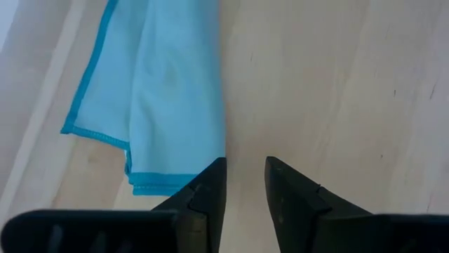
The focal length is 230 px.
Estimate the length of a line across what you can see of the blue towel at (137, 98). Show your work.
True size ≈ 12.0 cm
Edges: (74, 98), (222, 98)
Size in the image = 222 - 74 = 148 px
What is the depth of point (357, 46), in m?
0.17
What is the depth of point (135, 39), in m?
0.18
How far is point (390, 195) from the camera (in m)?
0.16
